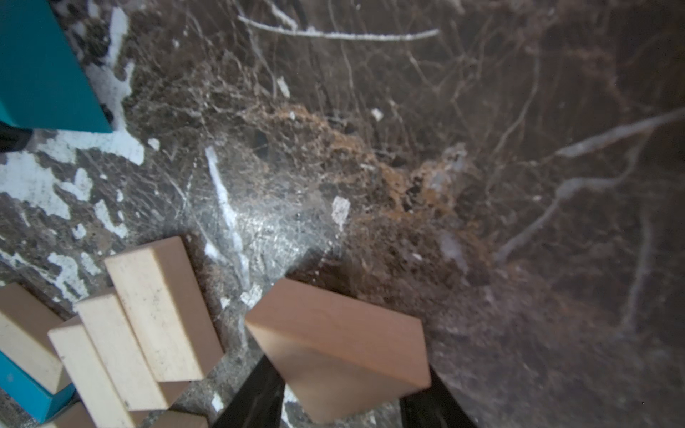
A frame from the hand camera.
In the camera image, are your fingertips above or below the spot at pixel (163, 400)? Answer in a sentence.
The fingertips appear above the spot at pixel (163, 400) in the camera image.
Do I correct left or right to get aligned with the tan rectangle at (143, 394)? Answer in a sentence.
To line up with the tan rectangle at (143, 394), the gripper must shift left.
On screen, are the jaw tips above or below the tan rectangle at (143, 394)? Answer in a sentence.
In the camera image, the jaw tips are above the tan rectangle at (143, 394).
